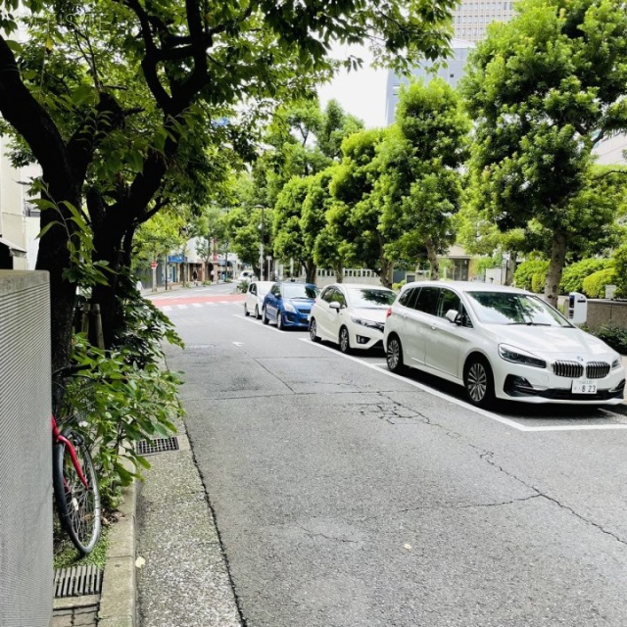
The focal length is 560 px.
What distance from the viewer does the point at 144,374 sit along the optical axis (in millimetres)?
4727

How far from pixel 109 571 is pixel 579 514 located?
333cm

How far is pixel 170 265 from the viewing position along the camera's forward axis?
2879 inches

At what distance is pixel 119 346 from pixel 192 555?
12.9ft

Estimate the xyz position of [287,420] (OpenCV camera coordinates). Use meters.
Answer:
(-0.32, 1.32, 6.89)

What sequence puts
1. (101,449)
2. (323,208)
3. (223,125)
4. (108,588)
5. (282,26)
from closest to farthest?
(108,588)
(101,449)
(282,26)
(223,125)
(323,208)

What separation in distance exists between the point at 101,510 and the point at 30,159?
27.0 ft

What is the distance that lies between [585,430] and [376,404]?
2631mm

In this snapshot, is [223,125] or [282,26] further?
[223,125]

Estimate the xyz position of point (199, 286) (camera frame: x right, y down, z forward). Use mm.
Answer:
(-15070, -3557, 74000)

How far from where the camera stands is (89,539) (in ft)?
11.0

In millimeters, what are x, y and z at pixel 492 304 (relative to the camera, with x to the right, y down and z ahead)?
(2724, -142, 8539)

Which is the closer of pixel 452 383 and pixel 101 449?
pixel 101 449

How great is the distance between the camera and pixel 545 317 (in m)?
8.40

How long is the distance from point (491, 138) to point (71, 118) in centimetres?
909

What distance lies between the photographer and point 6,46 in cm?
329

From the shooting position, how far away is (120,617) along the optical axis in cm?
272

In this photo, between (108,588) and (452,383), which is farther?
(452,383)

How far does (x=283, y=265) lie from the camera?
45500 mm

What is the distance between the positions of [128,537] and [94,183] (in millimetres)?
4249

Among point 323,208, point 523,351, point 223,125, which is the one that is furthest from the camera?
point 323,208

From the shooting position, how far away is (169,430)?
13.3ft

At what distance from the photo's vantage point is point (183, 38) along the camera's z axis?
15.8ft
